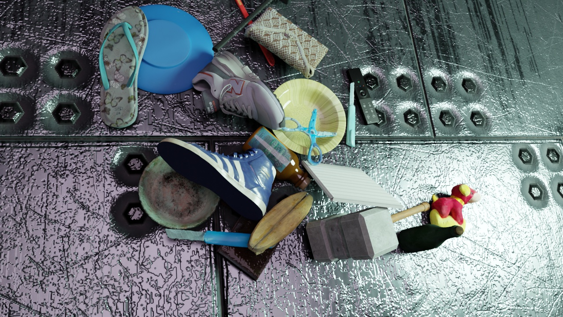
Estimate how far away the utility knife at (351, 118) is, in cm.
96.8
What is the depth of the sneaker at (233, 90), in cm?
84.5
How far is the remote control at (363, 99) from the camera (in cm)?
99.8
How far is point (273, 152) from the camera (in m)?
0.822
